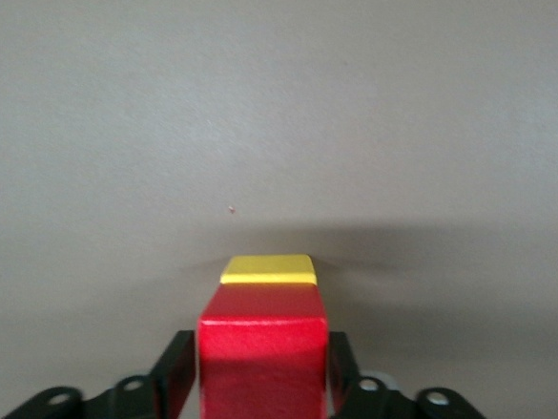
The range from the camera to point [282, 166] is 23.3 cm.
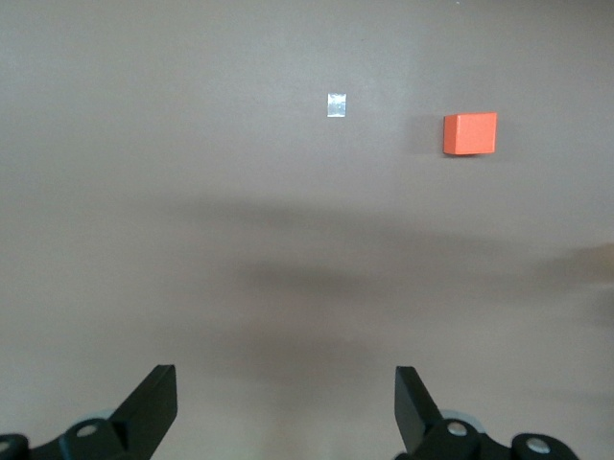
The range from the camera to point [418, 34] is 47.2 cm.
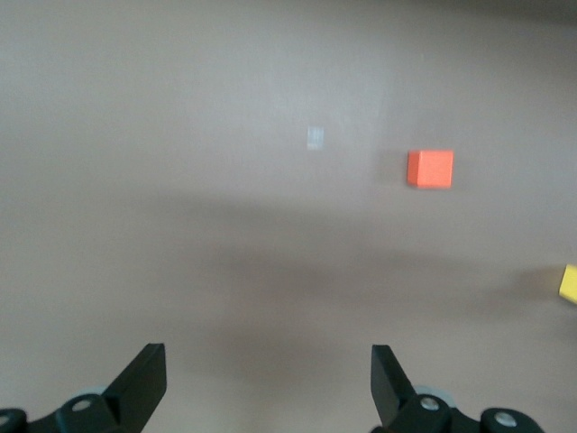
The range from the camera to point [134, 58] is 50.7 cm.
